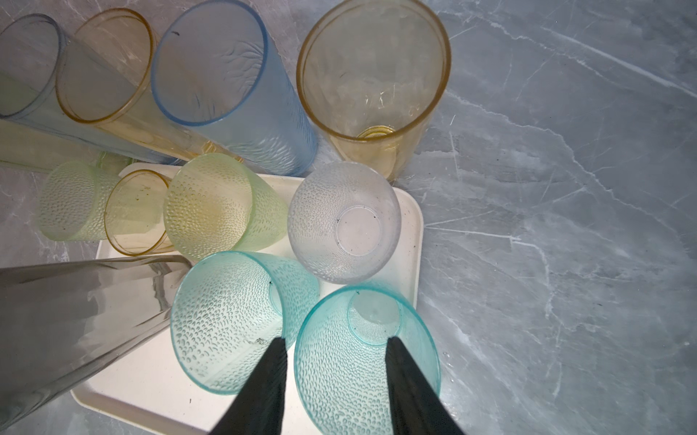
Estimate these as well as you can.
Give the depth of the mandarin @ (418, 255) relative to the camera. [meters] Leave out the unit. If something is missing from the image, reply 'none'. none
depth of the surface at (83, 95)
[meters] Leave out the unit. 0.185
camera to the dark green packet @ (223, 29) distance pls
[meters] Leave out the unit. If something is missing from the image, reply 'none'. none
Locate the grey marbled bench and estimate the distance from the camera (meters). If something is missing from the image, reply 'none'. (565, 189), 0.229 meters
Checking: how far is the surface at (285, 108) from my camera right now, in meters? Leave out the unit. 0.181
